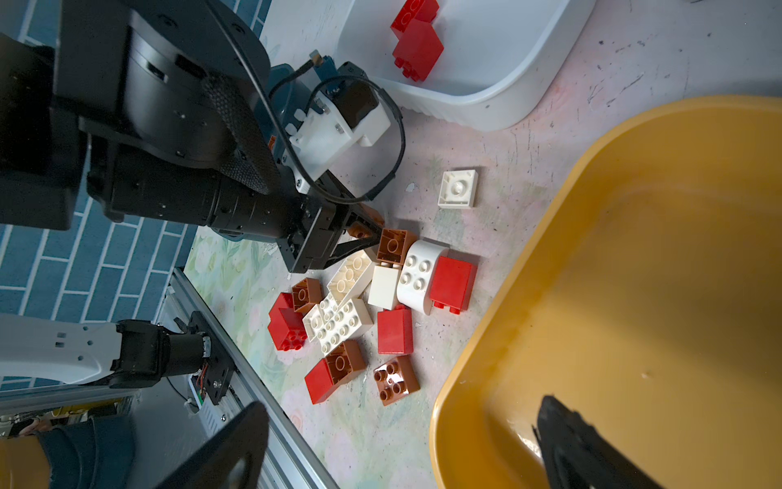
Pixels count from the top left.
In the camera image, which side of the gripper is the yellow tub at [631, 321] on: left or right? right
In terms of the image's left and right, which way does the white tub at [509, 41] go to reach the yellow tub at [631, 321]? right
If the gripper has to reach the white tub at [509, 41], which way should it move vertically in the image, up or down? up
Ignoring left and right, is the white tub at [509, 41] up or down from the yellow tub at [631, 321] in the picture? up
